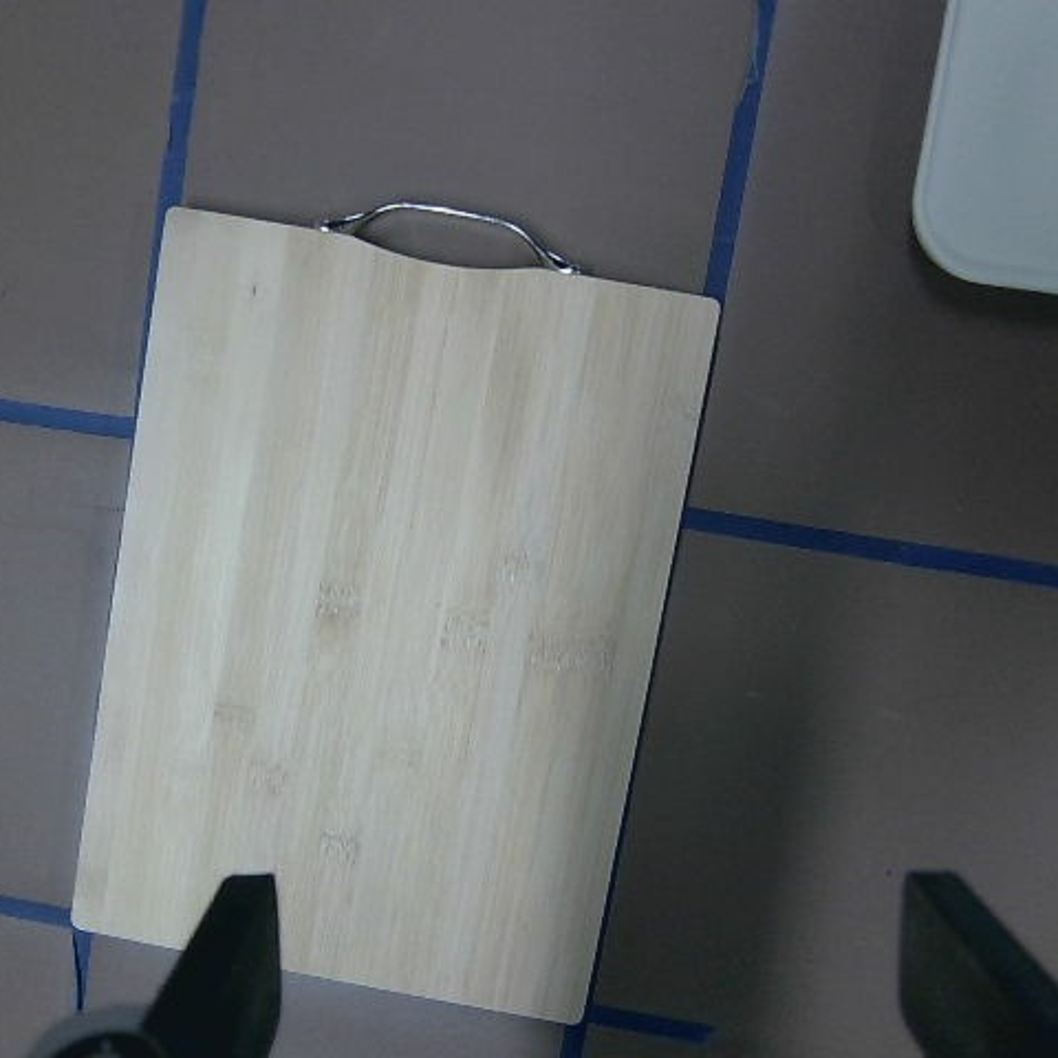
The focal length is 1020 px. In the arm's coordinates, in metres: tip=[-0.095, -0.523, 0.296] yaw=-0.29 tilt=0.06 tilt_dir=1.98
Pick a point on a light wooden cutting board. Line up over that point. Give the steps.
Light wooden cutting board: pixel (411, 479)
Spot straight below the gripper: (562, 618)
Error right in the picture ≈ -0.066 m
Error up in the picture ≈ 0.063 m
Picture right, in the arm's axes = (cos(yaw), sin(yaw)) = (cos(-0.29), sin(-0.29)) = (0.958, -0.286)
Picture up, in the arm's axes = (-sin(yaw), cos(yaw)) = (0.286, 0.958)
Move = error right × picture right + error up × picture up = -0.066 × (0.958, -0.286) + 0.063 × (0.286, 0.958) = (-0.045, 0.079) m
New position = tip + move = (-0.095, -0.523) + (-0.045, 0.079) = (-0.140, -0.444) m
Distance to move = √((-0.045)² + 0.079²) = 0.091 m
Lined up before moving (within 0.02 m)? 0.091 ≥ 0.02, so no
